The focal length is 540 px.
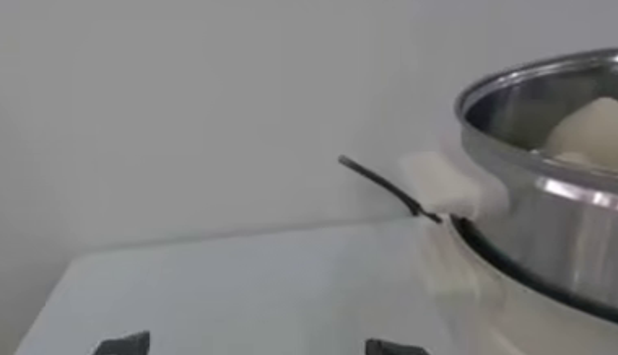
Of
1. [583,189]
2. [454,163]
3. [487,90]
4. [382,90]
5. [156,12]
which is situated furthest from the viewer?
[382,90]

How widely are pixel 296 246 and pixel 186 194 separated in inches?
6.11

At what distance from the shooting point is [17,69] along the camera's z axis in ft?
1.95

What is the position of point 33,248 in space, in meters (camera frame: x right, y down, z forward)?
(-0.373, 0.094, 0.675)

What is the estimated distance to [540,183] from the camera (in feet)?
0.97

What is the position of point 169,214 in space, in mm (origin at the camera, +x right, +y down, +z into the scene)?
(-181, 47, 679)

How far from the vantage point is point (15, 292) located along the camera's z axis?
0.70 metres

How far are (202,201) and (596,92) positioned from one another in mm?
431

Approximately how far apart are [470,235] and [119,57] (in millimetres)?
438

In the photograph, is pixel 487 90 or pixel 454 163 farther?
pixel 487 90

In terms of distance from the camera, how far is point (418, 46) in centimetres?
63.7

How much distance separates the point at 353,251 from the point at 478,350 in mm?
263

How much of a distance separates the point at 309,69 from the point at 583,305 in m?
0.41

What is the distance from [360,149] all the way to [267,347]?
11.18 inches

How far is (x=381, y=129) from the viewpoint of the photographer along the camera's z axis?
2.194 ft

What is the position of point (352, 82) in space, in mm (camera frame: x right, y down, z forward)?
(47, -109, 644)

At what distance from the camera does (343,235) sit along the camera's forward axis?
0.68 metres

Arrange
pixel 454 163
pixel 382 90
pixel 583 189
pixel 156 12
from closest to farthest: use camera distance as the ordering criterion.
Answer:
pixel 583 189 < pixel 454 163 < pixel 156 12 < pixel 382 90

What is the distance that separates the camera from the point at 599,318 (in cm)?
28.8

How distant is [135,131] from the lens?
635mm

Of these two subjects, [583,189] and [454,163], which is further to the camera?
[454,163]

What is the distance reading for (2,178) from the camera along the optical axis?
637 mm

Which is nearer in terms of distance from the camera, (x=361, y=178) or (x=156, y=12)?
(x=156, y=12)
